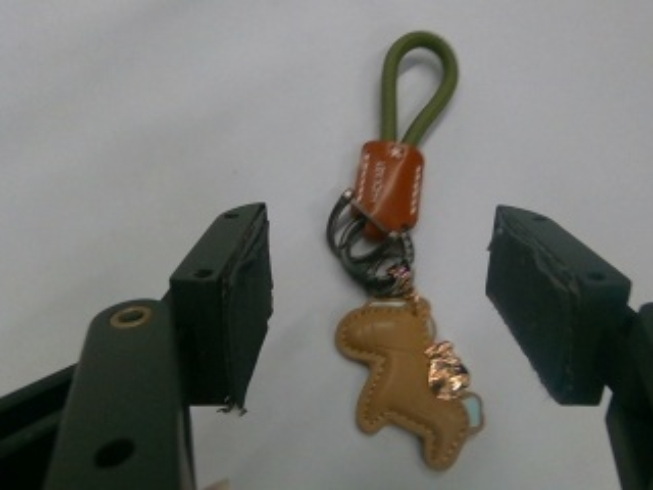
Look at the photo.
Q: What's the straight distance from the tan horse charm at (400, 376) over to the brown leather tag at (390, 184)? Use cm.
A: roughly 6.9 centimetres
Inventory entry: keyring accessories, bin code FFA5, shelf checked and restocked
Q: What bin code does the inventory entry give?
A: FFA5
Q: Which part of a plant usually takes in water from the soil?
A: The roots
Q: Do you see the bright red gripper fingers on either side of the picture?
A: The gripper fingers on either side are actually dark, close to black, not bright red.
Q: Is it pixel (337, 70) or pixel (317, 262) that's closer to the camera?
A: pixel (317, 262)
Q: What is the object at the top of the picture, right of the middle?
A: It is a green cord loop attached to a reddish-brown leather piece.
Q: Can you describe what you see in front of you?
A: A keychain with a green cord loop, dark metal rings and a tan horse-shaped charm lies on a plain pale surface between two dark gripper fingers.
Q: Which is farther away in this picture, the brown leather tag at (390, 184) or the tan horse charm at (400, 376)?
A: the brown leather tag
Q: Say the depth of pixel (529, 421). Use cm.
A: roughly 14.8 centimetres
